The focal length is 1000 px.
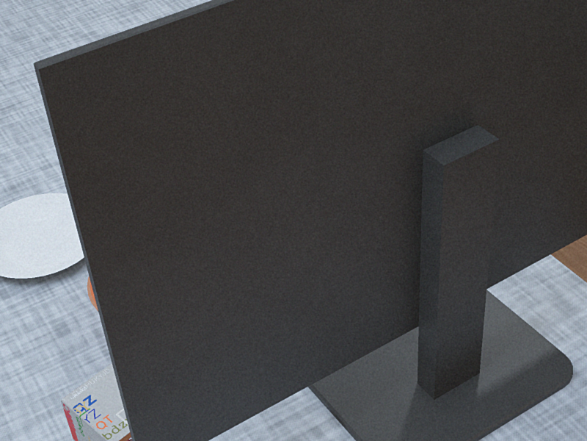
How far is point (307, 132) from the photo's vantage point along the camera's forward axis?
2.280ft

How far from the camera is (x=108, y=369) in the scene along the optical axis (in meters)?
0.91

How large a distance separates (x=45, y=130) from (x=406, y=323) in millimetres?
653

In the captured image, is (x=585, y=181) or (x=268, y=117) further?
(x=585, y=181)

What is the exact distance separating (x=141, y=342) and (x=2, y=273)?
43.2cm

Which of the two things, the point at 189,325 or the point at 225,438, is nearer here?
the point at 189,325

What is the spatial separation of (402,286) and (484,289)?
0.08 metres

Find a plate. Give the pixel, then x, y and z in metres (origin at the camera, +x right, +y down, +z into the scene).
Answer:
(38, 237), at (-0.294, 0.019, 1.154)

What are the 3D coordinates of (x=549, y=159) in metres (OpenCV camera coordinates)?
(0.224, -0.053, 0.876)

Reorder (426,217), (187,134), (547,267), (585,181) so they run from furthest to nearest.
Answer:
(547,267), (585,181), (426,217), (187,134)

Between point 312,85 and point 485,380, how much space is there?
0.40 metres

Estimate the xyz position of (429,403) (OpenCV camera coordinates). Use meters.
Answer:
(0.125, 0.169, 0.924)

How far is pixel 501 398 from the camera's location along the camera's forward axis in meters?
0.92

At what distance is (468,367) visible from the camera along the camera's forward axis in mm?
931

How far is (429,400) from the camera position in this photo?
3.042ft

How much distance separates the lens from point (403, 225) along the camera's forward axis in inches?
31.85

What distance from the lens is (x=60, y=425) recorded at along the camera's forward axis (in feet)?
3.10

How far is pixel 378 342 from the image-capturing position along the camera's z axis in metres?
0.88
